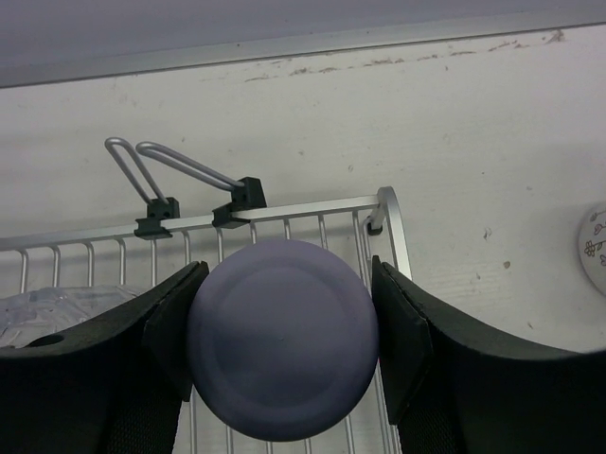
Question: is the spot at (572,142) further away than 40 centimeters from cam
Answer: No.

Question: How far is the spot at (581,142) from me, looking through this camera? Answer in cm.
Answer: 30.1 centimeters.

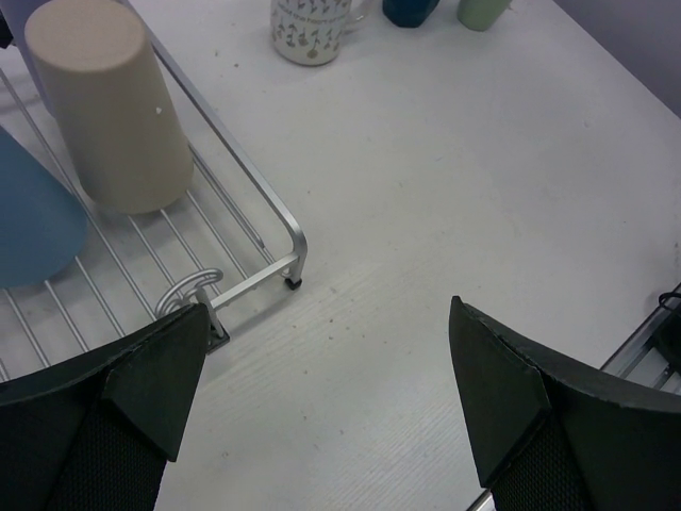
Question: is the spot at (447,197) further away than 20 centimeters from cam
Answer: Yes.

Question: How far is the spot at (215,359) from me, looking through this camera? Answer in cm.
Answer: 33.8 centimeters.

